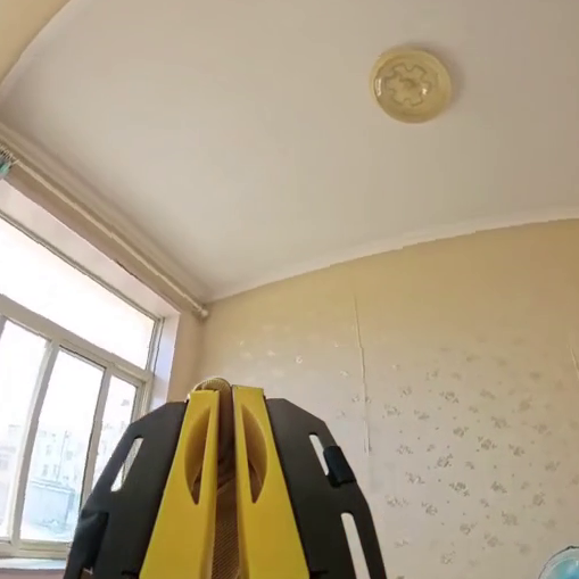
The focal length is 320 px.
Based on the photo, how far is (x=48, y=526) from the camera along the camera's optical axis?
1.232m

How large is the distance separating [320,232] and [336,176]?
1.782ft

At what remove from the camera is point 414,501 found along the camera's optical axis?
159.9 cm

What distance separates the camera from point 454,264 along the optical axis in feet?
8.193

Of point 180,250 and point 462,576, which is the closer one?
point 462,576

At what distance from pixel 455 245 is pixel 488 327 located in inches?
31.26

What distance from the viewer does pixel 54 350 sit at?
1832 millimetres

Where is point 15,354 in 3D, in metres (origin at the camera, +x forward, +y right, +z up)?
(1.572, -1.798, -0.302)

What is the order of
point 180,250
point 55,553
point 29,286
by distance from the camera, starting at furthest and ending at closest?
point 180,250
point 29,286
point 55,553

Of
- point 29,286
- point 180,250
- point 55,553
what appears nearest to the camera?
point 55,553

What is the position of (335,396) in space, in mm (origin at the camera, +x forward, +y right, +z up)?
(2230, 348, -747)

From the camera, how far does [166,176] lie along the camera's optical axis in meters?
2.387

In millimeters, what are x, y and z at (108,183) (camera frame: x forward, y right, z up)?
(2350, -1393, 960)

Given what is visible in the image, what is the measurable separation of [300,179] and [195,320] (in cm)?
171.1

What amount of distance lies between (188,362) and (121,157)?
6.194ft

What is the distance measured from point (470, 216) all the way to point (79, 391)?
342.8cm

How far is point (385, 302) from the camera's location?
254.2cm

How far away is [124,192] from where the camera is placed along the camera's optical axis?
2437 mm

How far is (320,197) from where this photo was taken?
2602 millimetres

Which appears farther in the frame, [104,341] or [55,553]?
[104,341]

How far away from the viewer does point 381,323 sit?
2441 mm

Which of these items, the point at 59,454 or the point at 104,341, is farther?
the point at 104,341

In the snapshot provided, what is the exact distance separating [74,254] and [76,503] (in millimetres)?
2014
